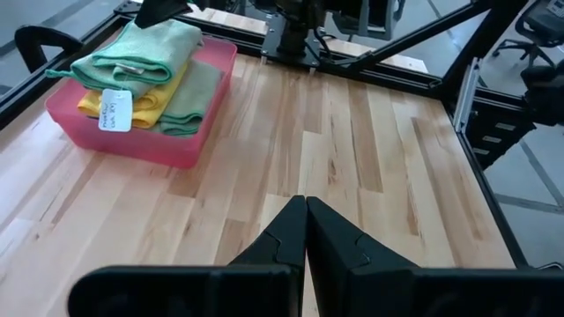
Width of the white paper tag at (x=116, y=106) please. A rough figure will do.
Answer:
approx. 4 centimetres
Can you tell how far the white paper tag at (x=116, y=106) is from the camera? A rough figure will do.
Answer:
approx. 33 centimetres
